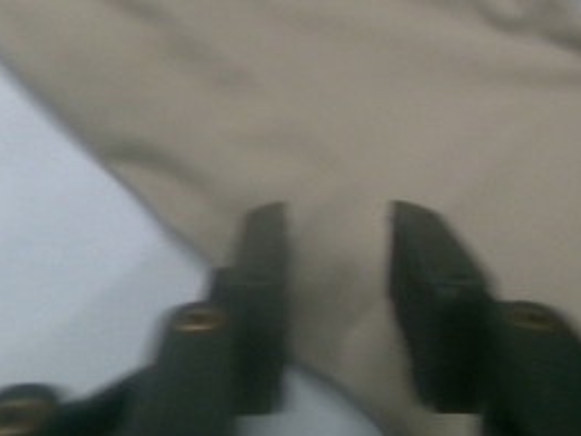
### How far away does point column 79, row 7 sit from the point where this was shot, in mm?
The camera is 145 millimeters from point column 79, row 7.

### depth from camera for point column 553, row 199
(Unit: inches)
Estimated at 5.3 inches.

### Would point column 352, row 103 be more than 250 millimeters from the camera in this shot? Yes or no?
No.

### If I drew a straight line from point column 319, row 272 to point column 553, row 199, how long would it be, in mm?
Close to 75 millimeters.

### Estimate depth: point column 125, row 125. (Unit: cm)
Roughly 13.1 centimeters from the viewpoint.

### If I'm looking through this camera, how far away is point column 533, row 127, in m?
It's 0.148 meters away.

